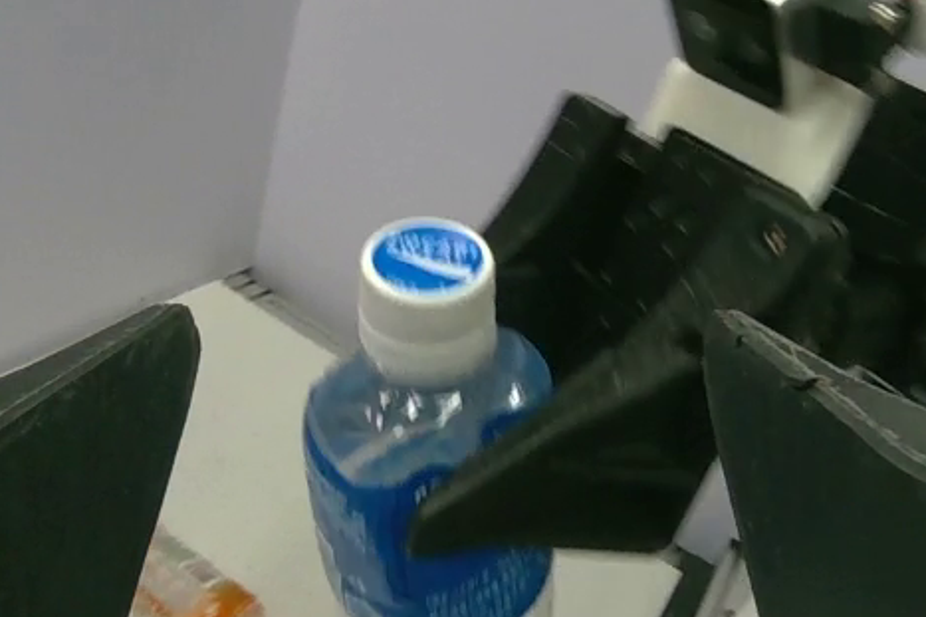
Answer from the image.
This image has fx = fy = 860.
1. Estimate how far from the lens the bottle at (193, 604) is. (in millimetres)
Roughly 685 mm from the viewpoint.
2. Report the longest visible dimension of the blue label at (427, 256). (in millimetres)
That's around 24 mm.
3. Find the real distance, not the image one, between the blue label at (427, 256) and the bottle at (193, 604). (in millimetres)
About 620 mm, straight-line.
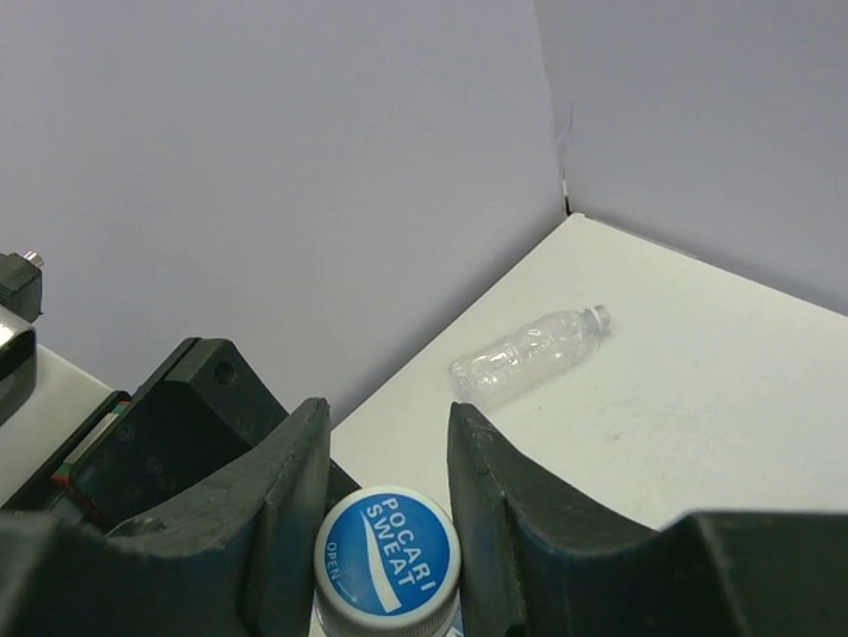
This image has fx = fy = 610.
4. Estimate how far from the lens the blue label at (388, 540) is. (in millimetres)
Roughly 117 mm from the viewpoint.
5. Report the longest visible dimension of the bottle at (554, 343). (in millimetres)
That's around 221 mm.
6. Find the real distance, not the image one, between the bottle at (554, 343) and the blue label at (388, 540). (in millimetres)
About 709 mm, straight-line.
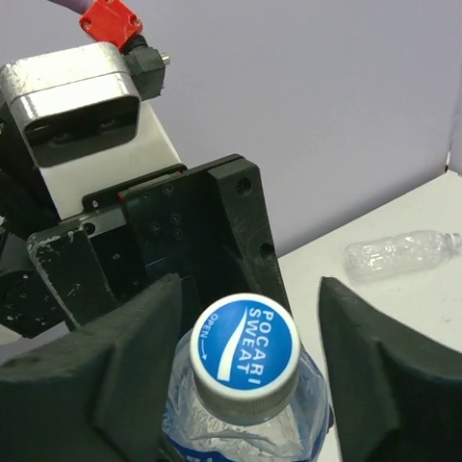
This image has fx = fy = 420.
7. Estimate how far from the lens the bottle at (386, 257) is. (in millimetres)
Roughly 802 mm from the viewpoint.
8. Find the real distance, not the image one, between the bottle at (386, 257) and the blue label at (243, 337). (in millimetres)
About 722 mm, straight-line.
